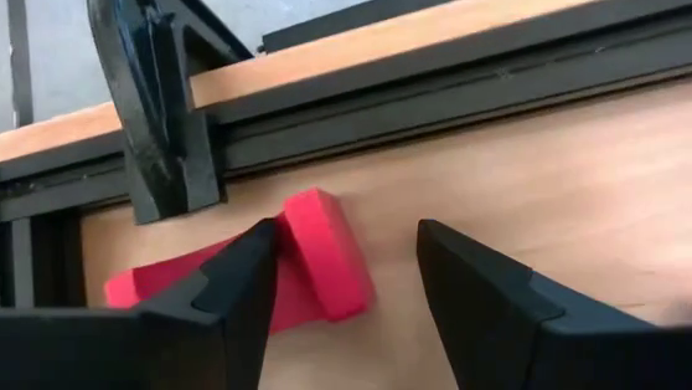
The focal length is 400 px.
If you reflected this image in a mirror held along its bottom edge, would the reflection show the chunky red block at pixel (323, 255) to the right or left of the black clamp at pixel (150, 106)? Right.
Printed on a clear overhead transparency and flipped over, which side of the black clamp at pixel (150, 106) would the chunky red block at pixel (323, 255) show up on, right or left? Left.
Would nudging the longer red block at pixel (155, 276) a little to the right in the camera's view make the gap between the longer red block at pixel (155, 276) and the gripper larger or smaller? Smaller.
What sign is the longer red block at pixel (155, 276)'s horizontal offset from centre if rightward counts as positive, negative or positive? Negative.
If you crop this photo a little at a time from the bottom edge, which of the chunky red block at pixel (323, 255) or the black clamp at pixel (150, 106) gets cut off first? The chunky red block.
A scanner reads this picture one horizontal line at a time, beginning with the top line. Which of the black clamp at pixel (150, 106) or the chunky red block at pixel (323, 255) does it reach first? The black clamp.
